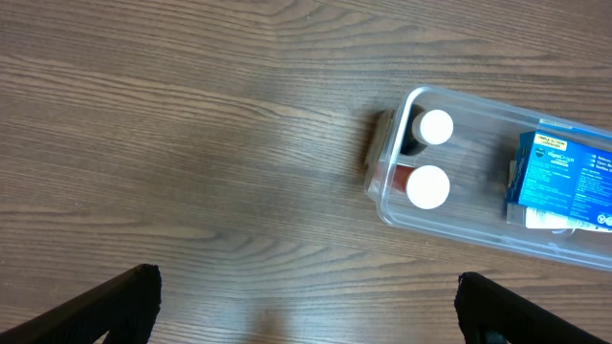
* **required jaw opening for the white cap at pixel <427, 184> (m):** 0.03
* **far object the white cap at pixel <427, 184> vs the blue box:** blue box
